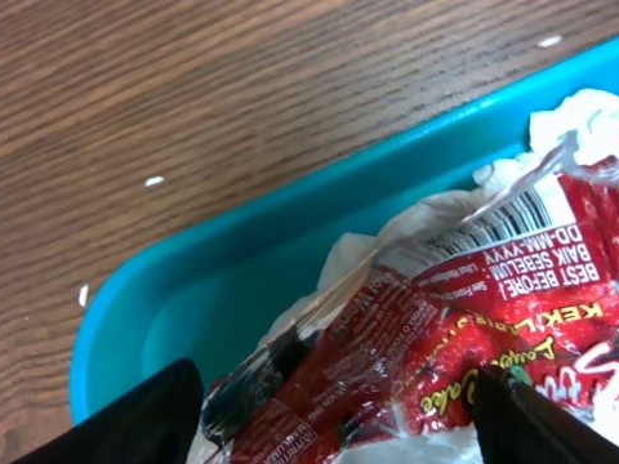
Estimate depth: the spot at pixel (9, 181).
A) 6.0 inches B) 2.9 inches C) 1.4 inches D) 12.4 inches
A)
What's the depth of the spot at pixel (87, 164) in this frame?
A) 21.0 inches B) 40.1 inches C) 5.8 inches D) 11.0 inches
C)
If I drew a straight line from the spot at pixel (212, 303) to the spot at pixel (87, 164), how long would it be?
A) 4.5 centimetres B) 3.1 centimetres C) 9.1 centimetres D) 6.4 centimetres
D)
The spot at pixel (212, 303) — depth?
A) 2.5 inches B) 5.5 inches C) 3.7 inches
B)
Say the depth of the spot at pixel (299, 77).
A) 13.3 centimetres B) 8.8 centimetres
A)
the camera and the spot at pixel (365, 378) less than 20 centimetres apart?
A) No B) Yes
B)
